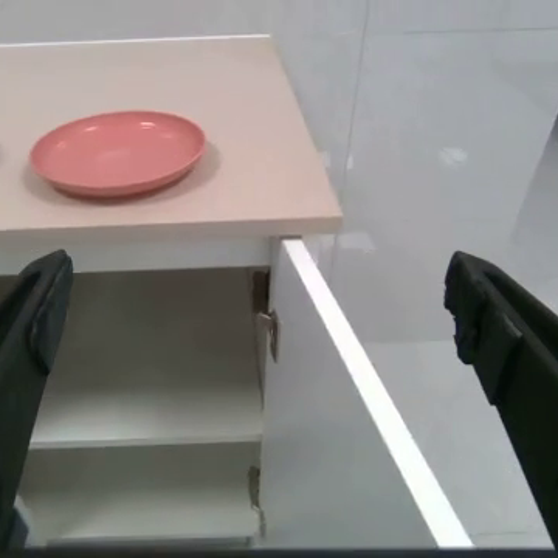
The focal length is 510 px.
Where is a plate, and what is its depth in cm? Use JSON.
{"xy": [117, 154], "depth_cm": 52.0}
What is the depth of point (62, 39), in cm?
86.7
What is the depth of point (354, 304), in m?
1.29
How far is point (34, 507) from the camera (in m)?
0.87
